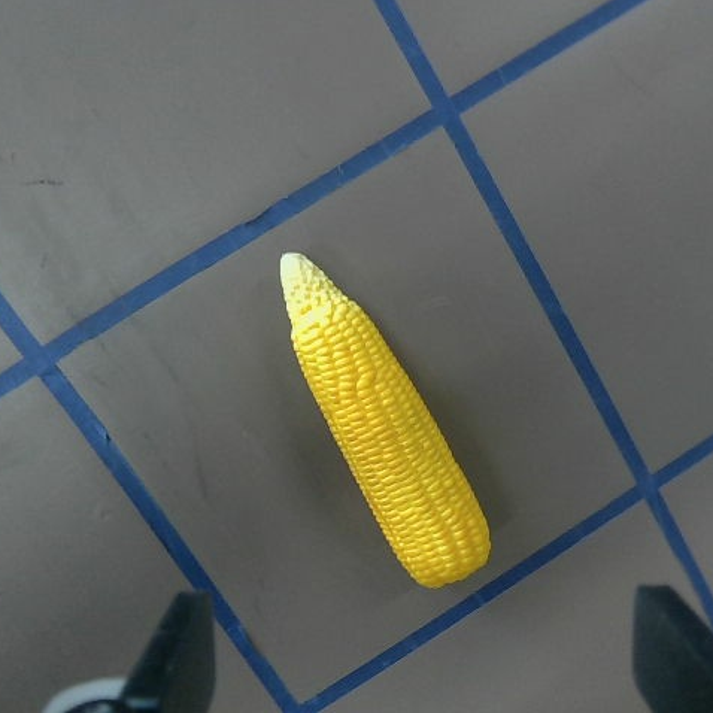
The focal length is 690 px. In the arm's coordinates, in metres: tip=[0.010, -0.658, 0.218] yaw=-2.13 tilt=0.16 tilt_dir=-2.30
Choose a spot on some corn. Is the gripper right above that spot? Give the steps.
Corn: at (416, 492)
Spot straight below the gripper: (333, 430)
Error right in the image ≈ 0.037 m
Error up in the image ≈ -0.030 m
Image right, in the arm's axes = (cos(yaw), sin(yaw)) = (cos(-2.13), sin(-2.13)) = (-0.531, -0.848)
Image up, in the arm's axes = (-sin(yaw), cos(yaw)) = (0.848, -0.531)
Move = error right × image right + error up × image up = 0.037 × (-0.531, -0.848) + (-0.030) × (0.848, -0.531) = (-0.045, -0.015) m
Target = tip + move = (0.010, -0.658) + (-0.045, -0.015) = (-0.035, -0.673) m
Distance to move = √((-0.045)² + (-0.015)²) = 0.047 m
Lined up (within 0.02 m)? 0.047 ≥ 0.02, so no
